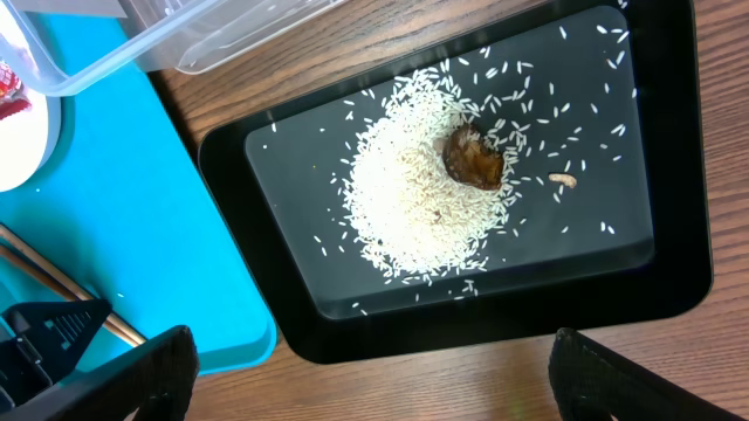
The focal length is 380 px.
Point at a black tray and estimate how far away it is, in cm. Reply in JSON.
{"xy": [636, 278], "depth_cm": 24.7}
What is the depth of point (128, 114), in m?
0.283
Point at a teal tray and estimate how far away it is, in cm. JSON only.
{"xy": [112, 211], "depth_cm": 32.0}
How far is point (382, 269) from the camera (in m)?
0.290
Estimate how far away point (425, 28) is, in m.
0.224
